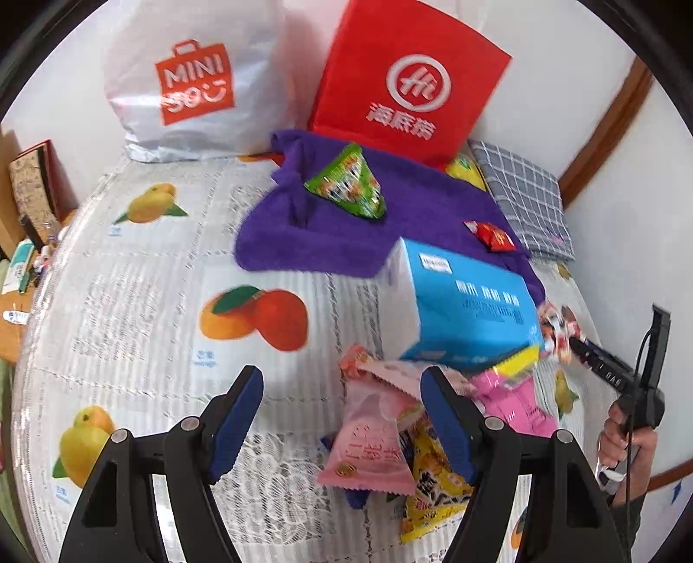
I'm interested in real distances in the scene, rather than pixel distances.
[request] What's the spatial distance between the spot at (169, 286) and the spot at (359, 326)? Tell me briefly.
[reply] Looks like 15.9 cm.
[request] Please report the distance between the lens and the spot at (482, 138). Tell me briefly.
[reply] Roughly 42.5 cm from the viewpoint.
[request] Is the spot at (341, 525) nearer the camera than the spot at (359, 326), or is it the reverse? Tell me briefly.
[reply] The spot at (341, 525) is nearer the lens.
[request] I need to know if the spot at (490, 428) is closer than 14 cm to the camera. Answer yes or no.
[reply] yes
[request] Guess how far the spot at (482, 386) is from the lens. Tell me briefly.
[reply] Roughly 16.8 cm from the viewpoint.
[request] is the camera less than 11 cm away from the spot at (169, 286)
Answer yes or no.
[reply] no
